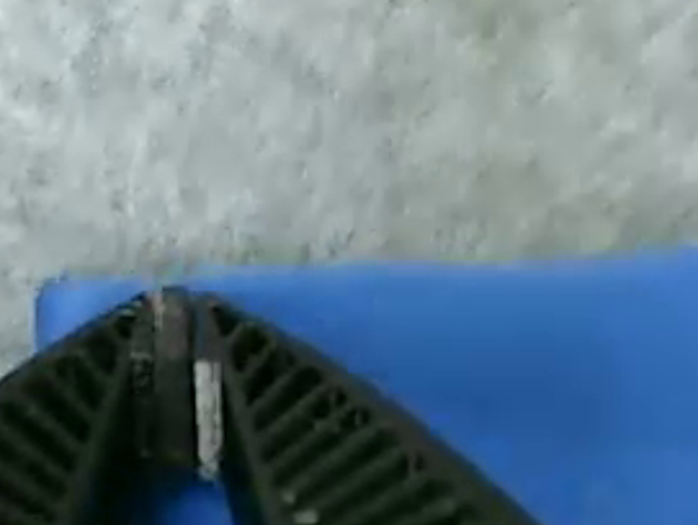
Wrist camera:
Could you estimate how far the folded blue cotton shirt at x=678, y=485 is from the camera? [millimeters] The folded blue cotton shirt at x=678, y=485 has a depth from the camera of 149 millimeters.
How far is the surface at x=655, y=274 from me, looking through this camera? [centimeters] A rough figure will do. The z-distance from the camera to the surface at x=655, y=274 is 15 centimeters.
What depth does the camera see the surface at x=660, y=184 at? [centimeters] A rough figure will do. The surface at x=660, y=184 is at a depth of 16 centimeters.
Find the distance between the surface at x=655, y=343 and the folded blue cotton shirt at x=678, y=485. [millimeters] The distance of the surface at x=655, y=343 from the folded blue cotton shirt at x=678, y=485 is about 17 millimeters.
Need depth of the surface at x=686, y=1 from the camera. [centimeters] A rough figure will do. Measured from the camera, the surface at x=686, y=1 is 17 centimeters away.
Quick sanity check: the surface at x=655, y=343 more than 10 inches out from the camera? no
